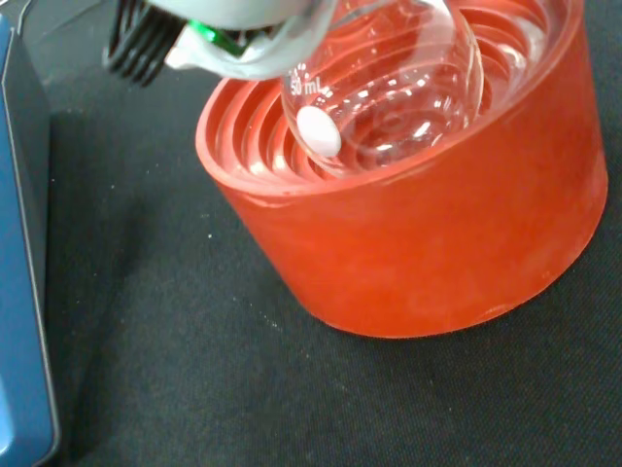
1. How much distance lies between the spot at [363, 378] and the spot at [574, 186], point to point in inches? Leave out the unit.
2.5
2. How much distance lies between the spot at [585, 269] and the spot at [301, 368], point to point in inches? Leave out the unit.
2.8
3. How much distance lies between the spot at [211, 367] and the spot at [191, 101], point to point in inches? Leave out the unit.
6.1
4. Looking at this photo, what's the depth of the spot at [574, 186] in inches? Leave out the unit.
5.1
